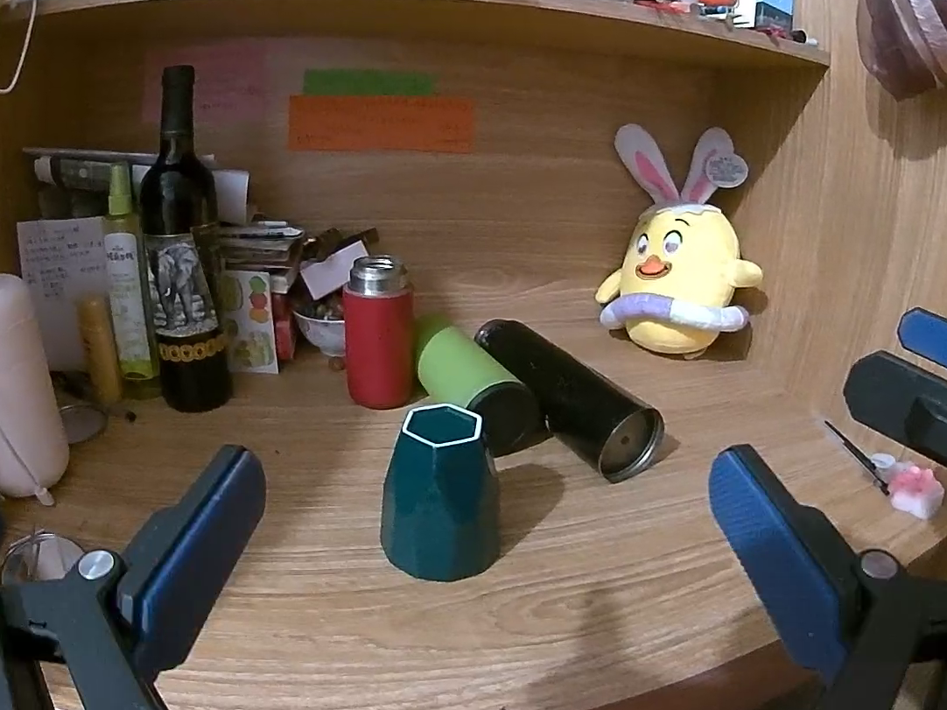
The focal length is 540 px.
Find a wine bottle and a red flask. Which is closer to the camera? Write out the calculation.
Wine bottle: pixel (182, 256), depth ~ 38.1 cm
Red flask: pixel (379, 334), depth ~ 44.6 cm
Depths: 38.1 < 44.6
Closer to the camera: wine bottle
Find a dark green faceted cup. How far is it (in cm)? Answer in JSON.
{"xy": [440, 500], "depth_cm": 27.2}
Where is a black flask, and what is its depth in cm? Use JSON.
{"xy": [571, 401], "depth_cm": 40.3}
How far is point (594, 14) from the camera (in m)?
0.38
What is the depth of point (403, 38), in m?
0.54
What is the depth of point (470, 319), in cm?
67.0
